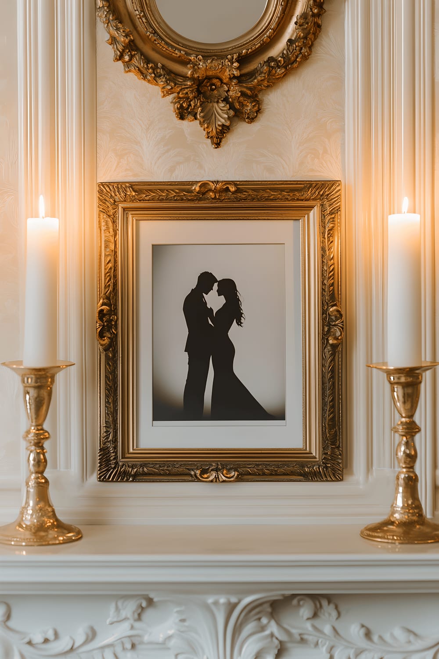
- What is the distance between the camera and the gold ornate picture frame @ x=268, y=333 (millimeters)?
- Approximately 1411 millimeters.
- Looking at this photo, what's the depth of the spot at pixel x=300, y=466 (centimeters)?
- Somewhere near 139.8 centimeters.
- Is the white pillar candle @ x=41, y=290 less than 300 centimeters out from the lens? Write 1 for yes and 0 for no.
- 1
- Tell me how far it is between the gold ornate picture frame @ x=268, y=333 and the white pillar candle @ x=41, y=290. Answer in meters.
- I'd say 0.360 meters.
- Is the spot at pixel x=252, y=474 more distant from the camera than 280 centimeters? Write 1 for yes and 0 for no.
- 0
